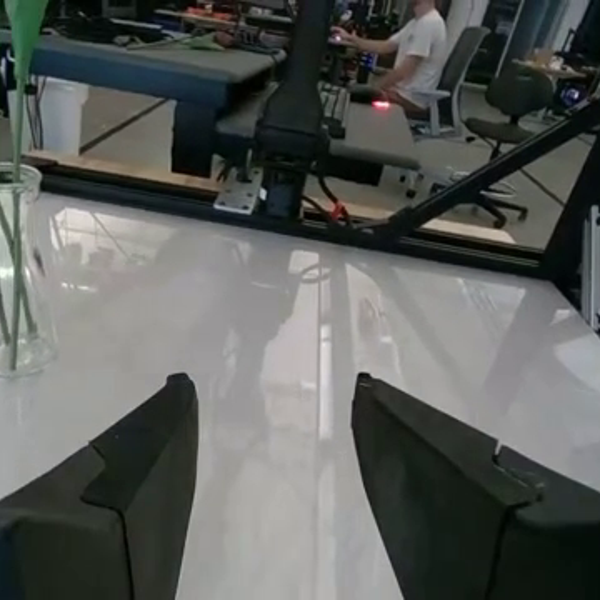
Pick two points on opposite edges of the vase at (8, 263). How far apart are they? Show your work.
Real span ~ 15.1 cm
Endpoints: (0, 164), (19, 375)
Span in the image = sqrt((19 - 0)**2 + (375 - 164)**2) = 212 px
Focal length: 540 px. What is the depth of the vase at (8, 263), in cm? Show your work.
Depth = focal length * real span / span in the image = 540 * 15.1 / 212 = 38.5 cm
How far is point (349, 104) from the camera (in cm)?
126.7
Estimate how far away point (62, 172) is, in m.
0.74
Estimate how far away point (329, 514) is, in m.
0.33
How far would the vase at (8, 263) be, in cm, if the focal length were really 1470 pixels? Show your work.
Depth = focal length * real span / span in the image = 1470 * 15.1 / 212 = 104.7 cm
